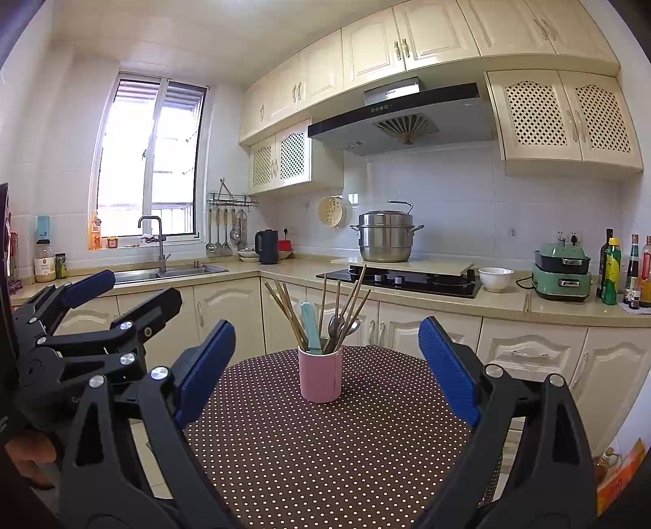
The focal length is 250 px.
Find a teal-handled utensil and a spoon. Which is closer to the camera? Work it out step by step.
Teal-handled utensil: pixel (313, 338), depth: about 43.5 cm
Spoon: pixel (211, 248), depth: about 180.9 cm
Compare the depths: 43.5 < 180.9
Answer: teal-handled utensil
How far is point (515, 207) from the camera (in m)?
1.002
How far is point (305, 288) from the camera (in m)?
1.273
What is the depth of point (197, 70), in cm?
144.1
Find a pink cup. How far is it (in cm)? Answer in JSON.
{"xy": [320, 372], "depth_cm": 41.4}
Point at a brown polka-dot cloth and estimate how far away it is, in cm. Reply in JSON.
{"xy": [367, 458], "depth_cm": 28.1}
